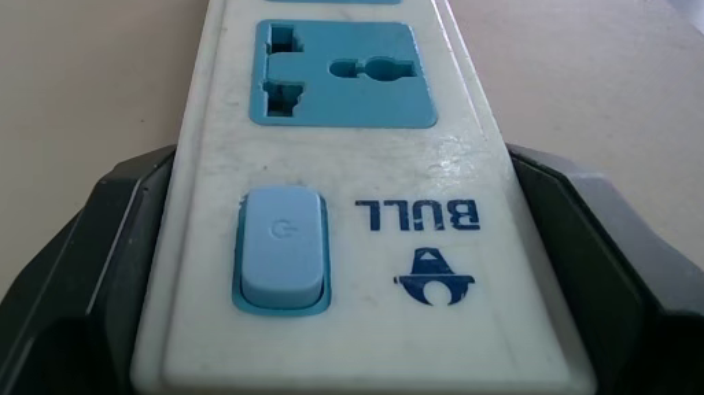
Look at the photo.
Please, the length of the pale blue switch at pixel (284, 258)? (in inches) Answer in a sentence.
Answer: At its longest, the pale blue switch at pixel (284, 258) measures roughly 0.7 in.
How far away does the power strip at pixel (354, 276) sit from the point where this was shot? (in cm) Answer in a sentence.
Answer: The depth of the power strip at pixel (354, 276) is 7.3 cm.
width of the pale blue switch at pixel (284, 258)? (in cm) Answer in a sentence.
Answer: Side to side, the width of the pale blue switch at pixel (284, 258) is about 1.1 cm.
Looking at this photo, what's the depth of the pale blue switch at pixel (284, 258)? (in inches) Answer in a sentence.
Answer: The pale blue switch at pixel (284, 258) sits 2.8 in from the camera.
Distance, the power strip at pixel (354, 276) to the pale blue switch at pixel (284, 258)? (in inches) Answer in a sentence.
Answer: The segment joining the power strip at pixel (354, 276) and the pale blue switch at pixel (284, 258) has a length of 0.4 in.
